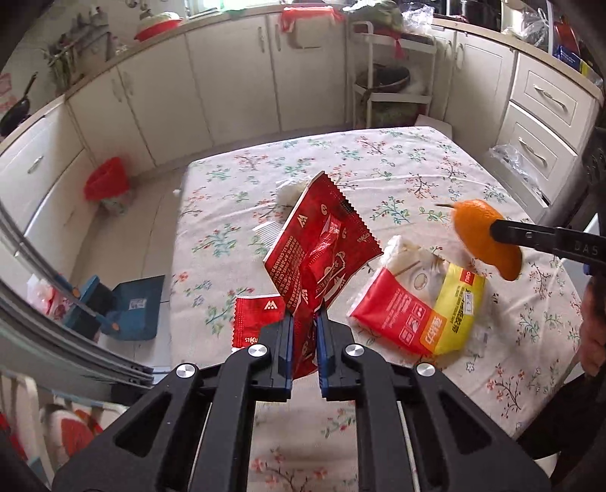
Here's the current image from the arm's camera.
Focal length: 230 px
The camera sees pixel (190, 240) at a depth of 24 centimetres.
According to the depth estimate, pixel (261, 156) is 34 centimetres from the camera.
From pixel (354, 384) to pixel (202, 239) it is 23 centimetres.
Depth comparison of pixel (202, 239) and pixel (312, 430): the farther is pixel (202, 239).
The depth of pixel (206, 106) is 93 centimetres.
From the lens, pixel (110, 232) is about 90 centimetres away.
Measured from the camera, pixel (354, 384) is 7 centimetres away.
